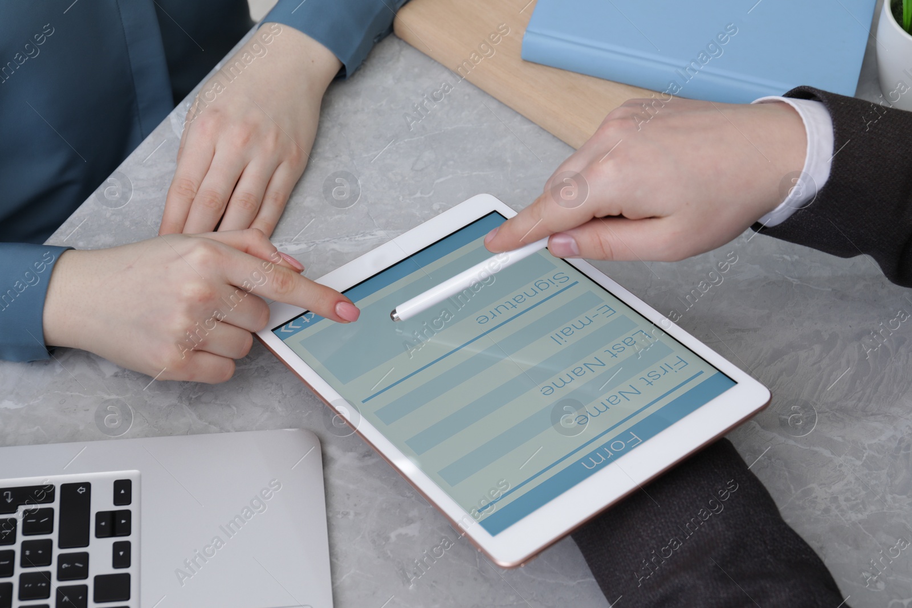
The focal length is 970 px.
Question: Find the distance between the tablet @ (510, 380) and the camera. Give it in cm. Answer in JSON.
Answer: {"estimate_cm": 51.6}

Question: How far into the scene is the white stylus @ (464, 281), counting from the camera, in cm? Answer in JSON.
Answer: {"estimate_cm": 52.3}

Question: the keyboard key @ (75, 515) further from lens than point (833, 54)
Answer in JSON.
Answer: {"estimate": false}

